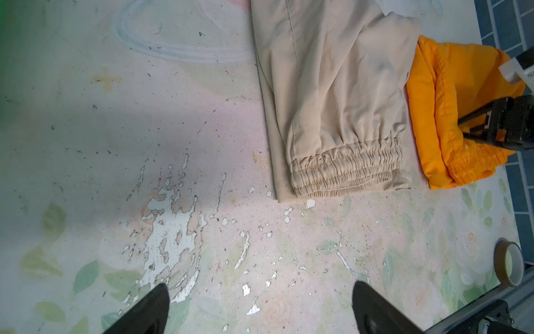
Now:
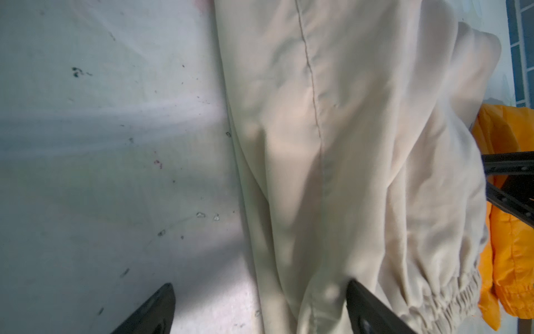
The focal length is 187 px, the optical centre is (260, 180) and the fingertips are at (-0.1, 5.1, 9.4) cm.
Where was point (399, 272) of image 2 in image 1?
[339, 128]
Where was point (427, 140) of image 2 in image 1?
[355, 64]
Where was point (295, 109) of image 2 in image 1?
[284, 44]
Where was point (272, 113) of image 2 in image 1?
[274, 45]
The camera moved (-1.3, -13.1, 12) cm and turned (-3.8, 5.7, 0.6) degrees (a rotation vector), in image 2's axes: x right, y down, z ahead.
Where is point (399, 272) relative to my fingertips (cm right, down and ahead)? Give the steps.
Match in image 1: (339, 128)
Lens distortion: small, but non-square pixels can throw off triangulation
Depth by eye ≈ 11.8 cm
Right of the camera ≈ 8.8 cm
Down from the camera ≈ 5.4 cm
Offset = (right, down, depth) - fingertips = (8.8, 5.4, 11.8) - (-0.1, 5.1, 9.4) = (8.9, 0.3, 2.4) cm
Is that point where the fingertips would close? no
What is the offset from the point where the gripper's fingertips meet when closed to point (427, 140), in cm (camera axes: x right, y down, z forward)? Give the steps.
Match in image 1: (355, 64)
Lens distortion: small
Corrected for the turn = (355, 64) rotated by (3.8, -5.7, -0.6) degrees = (335, 51)
Disparity in x = 335 - 427 = -92 px
Pixels from centre = 335 - 260 = 75 px
Depth = (focal length · move right - pixels from centre · move ahead) / disparity = (187 · (-1.3) - 75 · 12) / (-92) = (-243.1 - 900) / (-92) = -1143.1 / (-92) = 12.4 cm
Right of the camera ≈ 11.1 cm
Down from the camera ≈ -2.5 cm
Offset = (right, down, depth) - fingertips = (11.1, -2.5, 12.4) - (-0.1, 5.1, 9.4) = (11.2, -7.6, 3.0) cm
Is that point where the fingertips would close? no
